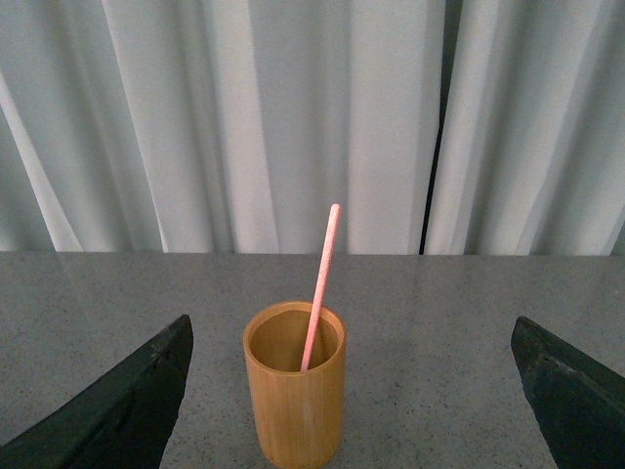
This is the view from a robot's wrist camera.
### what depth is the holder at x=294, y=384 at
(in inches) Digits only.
10.9

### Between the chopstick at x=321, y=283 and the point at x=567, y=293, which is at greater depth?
point at x=567, y=293

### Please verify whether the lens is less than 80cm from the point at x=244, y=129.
yes

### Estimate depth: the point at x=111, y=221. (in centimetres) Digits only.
67.5

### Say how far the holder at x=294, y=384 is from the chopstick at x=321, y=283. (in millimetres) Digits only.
84

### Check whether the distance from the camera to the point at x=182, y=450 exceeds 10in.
yes

